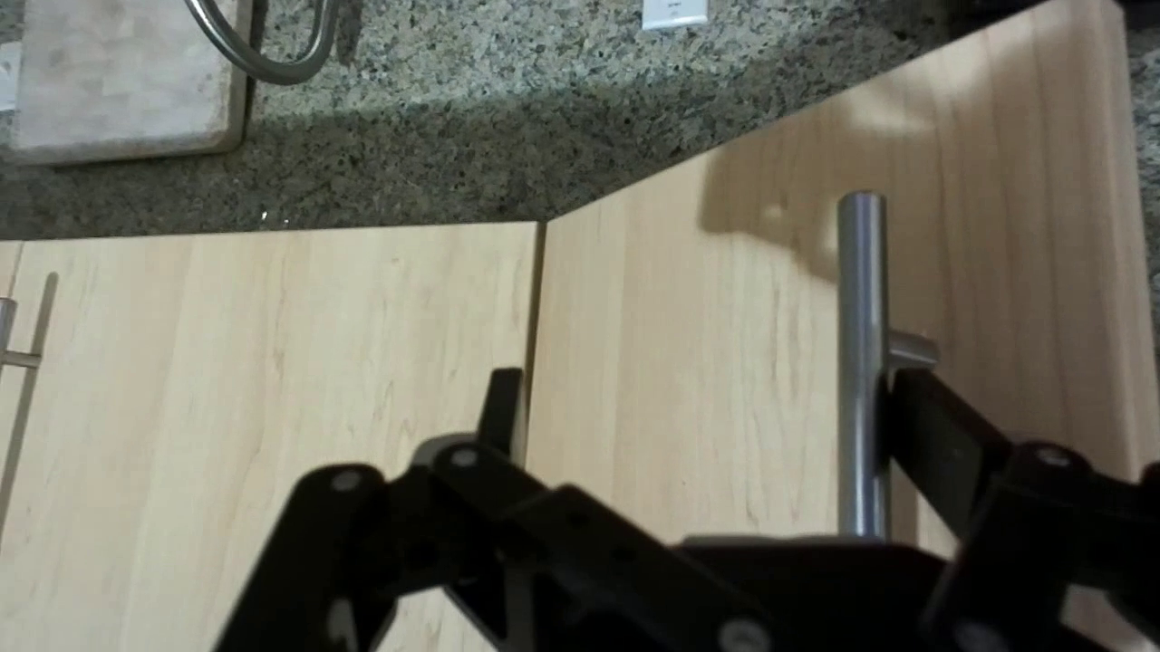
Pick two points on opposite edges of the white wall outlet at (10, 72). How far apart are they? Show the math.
Physical size: about 10.4 cm
Edges: (10, 43), (10, 110)
Size in pixels = 110 - 43 = 67 px
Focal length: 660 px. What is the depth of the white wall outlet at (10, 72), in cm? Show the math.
Distance from the camera = focal length * physical size / size in pixels = 660 * 10.4 / 67 = 102.4 cm
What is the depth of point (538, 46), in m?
0.739
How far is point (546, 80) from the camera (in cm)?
72.9
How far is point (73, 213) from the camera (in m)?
0.905
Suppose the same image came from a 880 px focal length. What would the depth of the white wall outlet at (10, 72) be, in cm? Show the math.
Distance from the camera = focal length * physical size / size in pixels = 880 * 10.4 / 67 = 136.6 cm
